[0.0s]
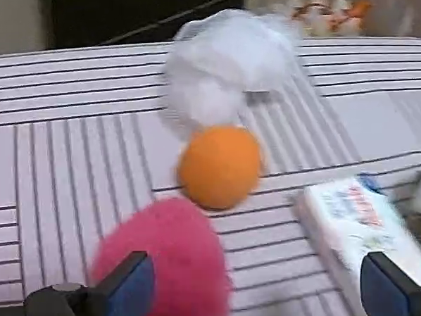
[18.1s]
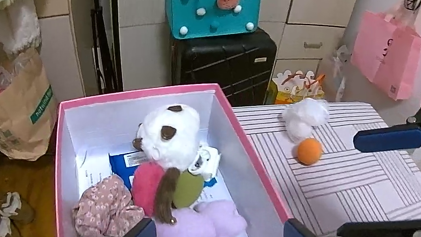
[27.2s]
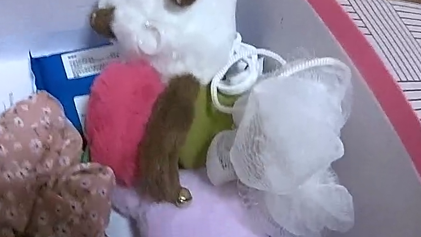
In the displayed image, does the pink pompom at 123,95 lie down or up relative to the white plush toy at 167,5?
down

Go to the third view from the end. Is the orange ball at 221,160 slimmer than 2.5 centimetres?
no

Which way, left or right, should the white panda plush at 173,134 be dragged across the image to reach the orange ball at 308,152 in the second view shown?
right

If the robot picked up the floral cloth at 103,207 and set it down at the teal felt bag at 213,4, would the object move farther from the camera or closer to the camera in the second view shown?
farther

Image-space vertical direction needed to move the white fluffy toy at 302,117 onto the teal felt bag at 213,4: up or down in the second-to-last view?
up

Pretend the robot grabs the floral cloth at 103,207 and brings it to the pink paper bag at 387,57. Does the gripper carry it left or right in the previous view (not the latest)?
right

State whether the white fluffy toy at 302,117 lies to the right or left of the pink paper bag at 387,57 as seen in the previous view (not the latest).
left

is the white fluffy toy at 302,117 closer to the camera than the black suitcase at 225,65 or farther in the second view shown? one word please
closer

